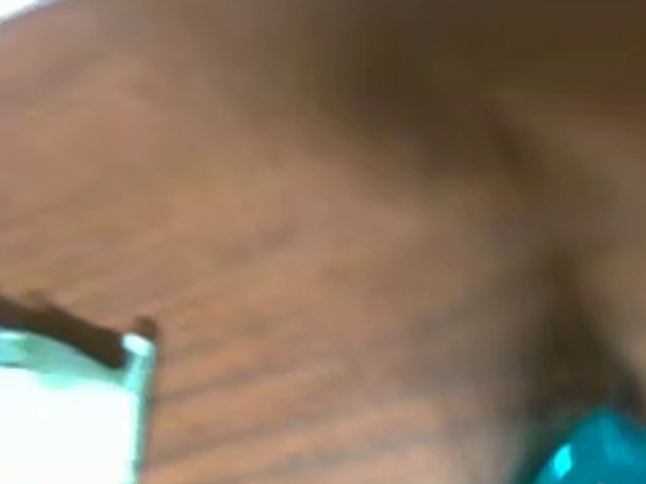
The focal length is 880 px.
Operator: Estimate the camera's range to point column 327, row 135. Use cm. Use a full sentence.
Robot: Looking through the camera, point column 327, row 135 is about 27.2 centimeters away.
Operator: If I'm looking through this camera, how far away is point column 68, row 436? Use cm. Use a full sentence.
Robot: From the lens, point column 68, row 436 is about 25.4 centimeters away.
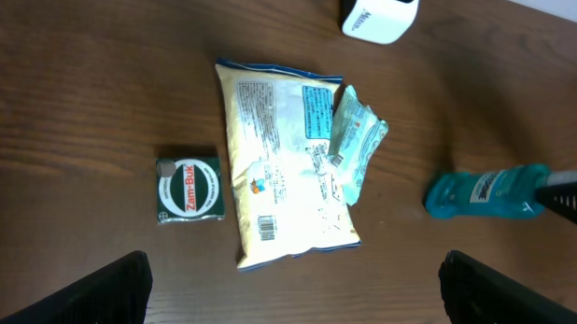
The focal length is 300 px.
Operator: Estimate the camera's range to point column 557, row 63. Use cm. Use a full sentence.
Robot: Looking through the camera, point column 557, row 63 is about 58.0 centimeters away.
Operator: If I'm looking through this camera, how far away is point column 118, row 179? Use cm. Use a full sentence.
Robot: From the lens, point column 118, row 179 is about 29.7 centimeters away.
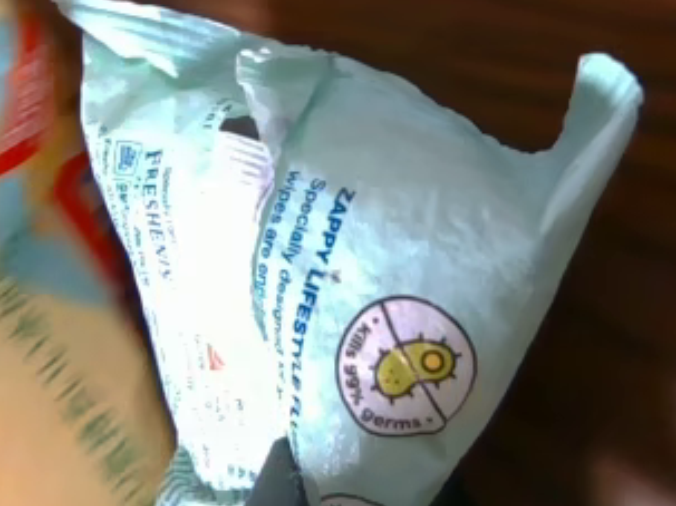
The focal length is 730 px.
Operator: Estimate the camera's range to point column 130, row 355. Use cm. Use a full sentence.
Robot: Looking through the camera, point column 130, row 355 is about 15.3 centimeters away.
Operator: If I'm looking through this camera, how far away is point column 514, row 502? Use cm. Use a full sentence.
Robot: From the lens, point column 514, row 502 is about 10.6 centimeters away.
